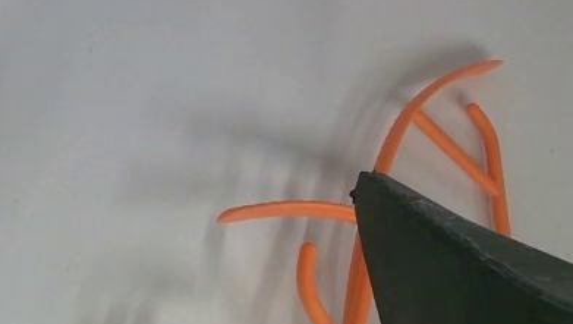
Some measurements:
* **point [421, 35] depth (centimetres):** 35.7
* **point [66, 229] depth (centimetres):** 25.6
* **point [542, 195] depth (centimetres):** 34.9
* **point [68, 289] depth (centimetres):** 24.8
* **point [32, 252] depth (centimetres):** 24.8
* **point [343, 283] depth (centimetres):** 29.3
